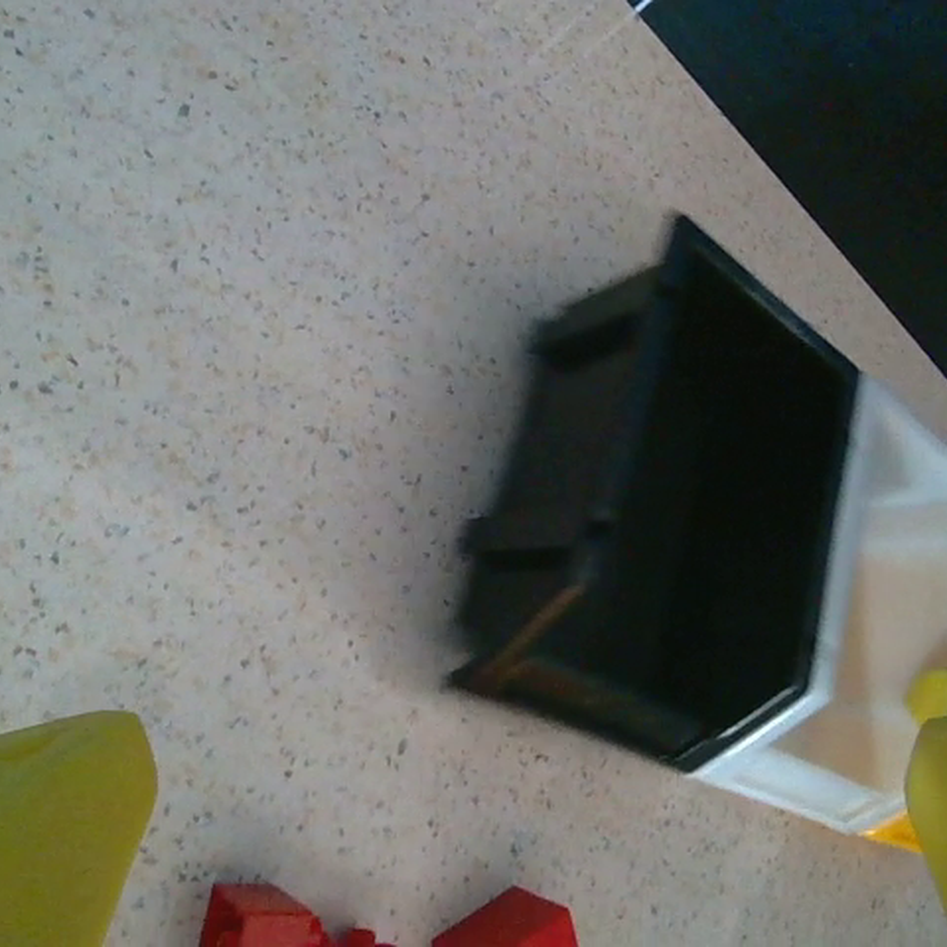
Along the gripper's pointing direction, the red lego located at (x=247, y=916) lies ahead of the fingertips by 6 centimetres.
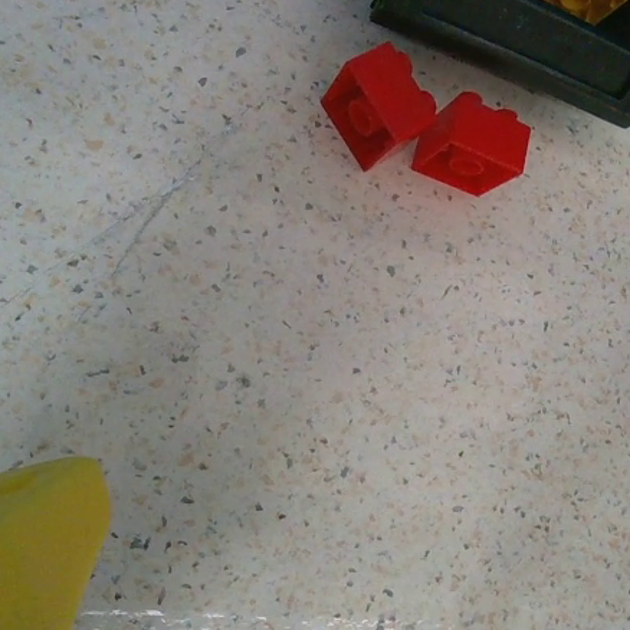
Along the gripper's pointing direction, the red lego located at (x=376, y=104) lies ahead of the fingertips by 12 centimetres.
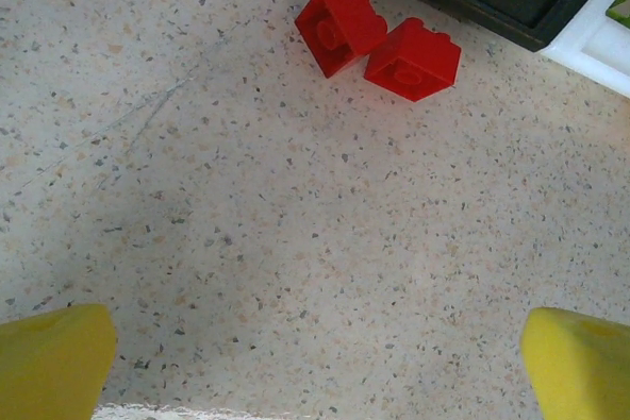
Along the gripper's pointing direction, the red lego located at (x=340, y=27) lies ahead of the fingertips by 11 centimetres.
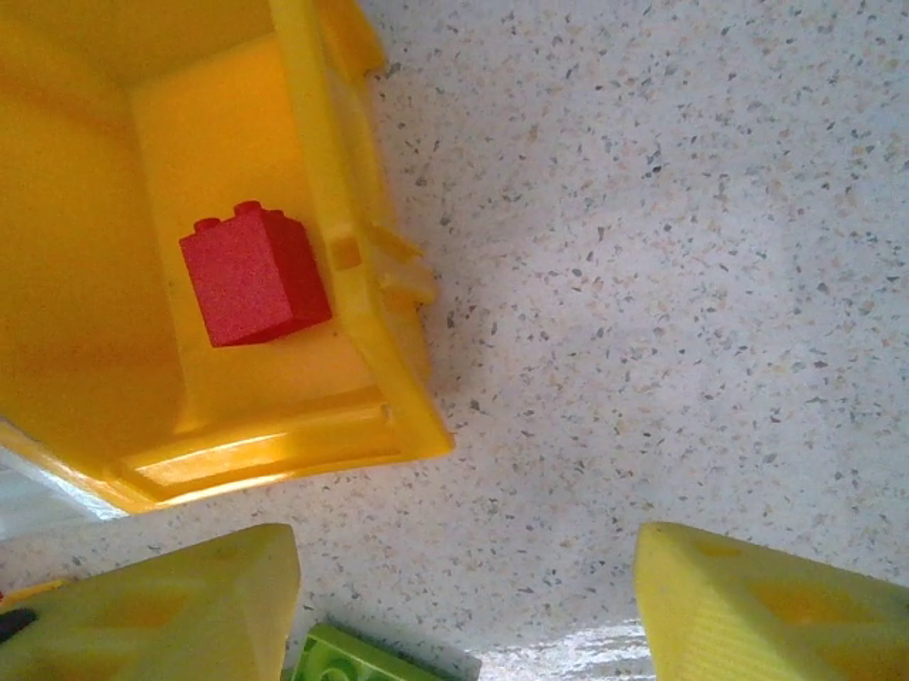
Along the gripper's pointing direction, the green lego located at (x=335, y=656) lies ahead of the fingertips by 6 centimetres.
